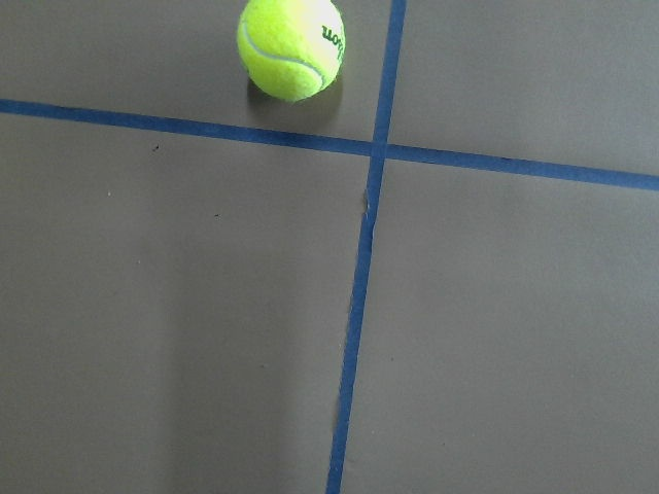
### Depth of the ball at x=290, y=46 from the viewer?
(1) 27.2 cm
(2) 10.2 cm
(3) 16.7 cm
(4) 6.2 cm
(1) 27.2 cm

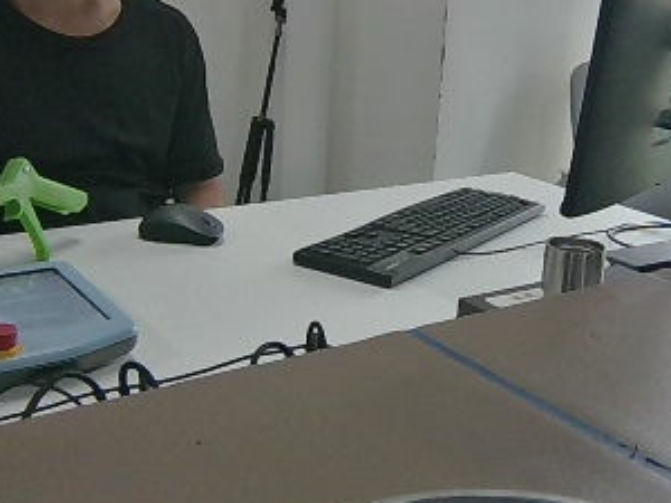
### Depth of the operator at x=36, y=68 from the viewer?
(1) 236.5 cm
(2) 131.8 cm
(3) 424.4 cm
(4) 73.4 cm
(2) 131.8 cm

